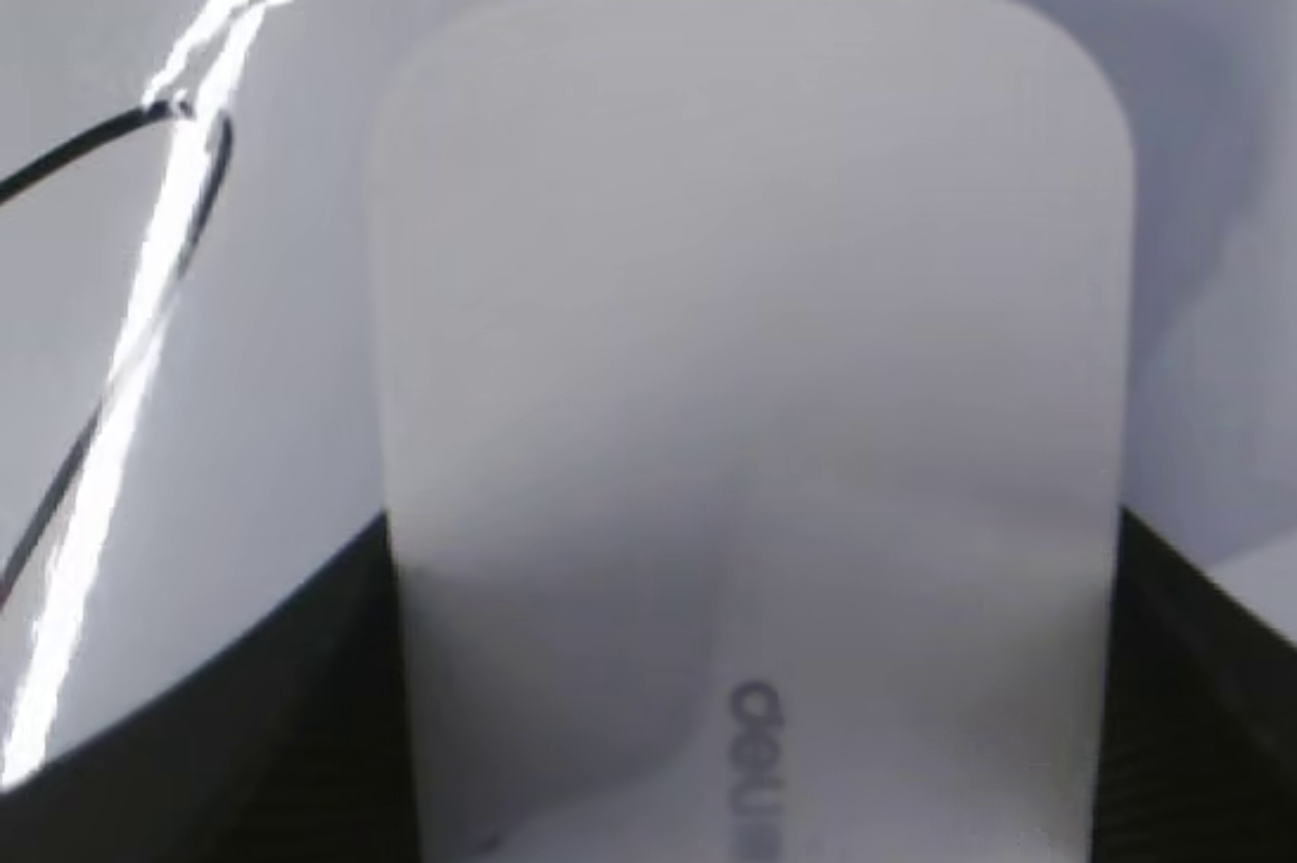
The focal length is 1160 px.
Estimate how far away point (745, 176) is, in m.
0.092
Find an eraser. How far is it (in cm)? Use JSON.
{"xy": [752, 380], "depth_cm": 9.5}
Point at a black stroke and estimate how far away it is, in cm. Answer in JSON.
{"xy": [100, 141], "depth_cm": 14.5}
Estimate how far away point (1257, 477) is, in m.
0.132
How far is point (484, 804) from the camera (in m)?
0.103
